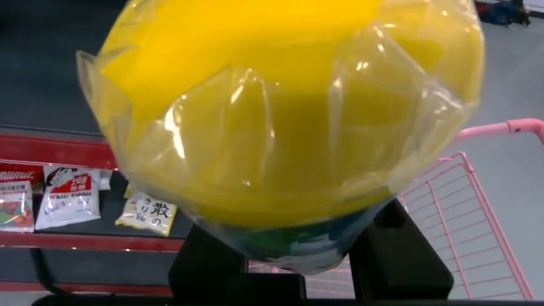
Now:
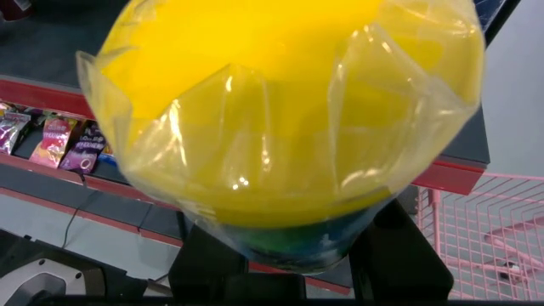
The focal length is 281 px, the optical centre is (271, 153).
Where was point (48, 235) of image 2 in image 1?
out of view
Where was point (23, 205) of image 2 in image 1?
out of view
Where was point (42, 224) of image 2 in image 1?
out of view
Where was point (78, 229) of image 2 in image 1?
out of view
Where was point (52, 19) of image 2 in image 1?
out of view
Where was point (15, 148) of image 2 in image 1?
out of view
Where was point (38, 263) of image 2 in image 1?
out of view
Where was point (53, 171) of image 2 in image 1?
out of view
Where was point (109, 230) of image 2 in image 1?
out of view
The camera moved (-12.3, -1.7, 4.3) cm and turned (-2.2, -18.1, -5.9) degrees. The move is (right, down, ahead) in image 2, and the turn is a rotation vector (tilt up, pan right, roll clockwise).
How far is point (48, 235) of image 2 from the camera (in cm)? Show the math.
Same point in image 1: out of view, so can't triangulate
Depth by eye ≈ 123.6 cm
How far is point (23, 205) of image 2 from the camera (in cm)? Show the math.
Same point in image 1: out of view, so can't triangulate
Depth by eye ≈ 129.7 cm
